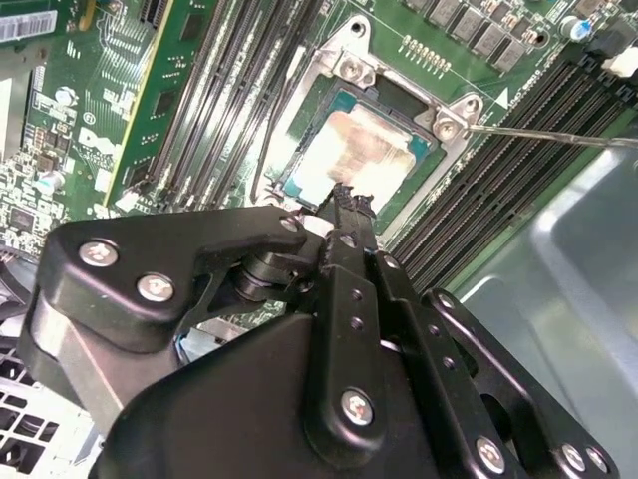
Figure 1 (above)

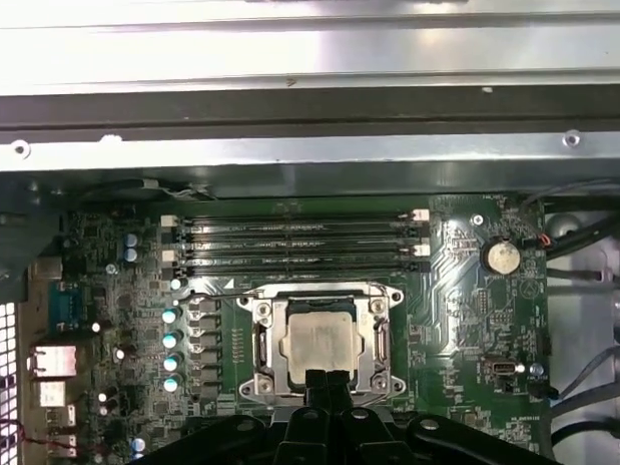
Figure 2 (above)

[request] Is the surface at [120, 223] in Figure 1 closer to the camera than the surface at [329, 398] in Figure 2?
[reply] Yes
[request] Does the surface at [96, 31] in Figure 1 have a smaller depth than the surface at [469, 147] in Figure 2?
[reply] No
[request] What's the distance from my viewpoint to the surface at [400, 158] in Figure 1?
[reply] Approx. 16.8 cm
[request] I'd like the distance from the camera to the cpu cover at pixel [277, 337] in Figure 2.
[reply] Approx. 23.7 cm
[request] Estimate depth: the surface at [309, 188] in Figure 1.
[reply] Approx. 17.9 cm
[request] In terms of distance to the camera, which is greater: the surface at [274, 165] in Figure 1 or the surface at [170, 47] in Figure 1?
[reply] The surface at [274, 165] in Figure 1
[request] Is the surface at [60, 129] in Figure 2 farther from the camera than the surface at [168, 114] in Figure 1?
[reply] No
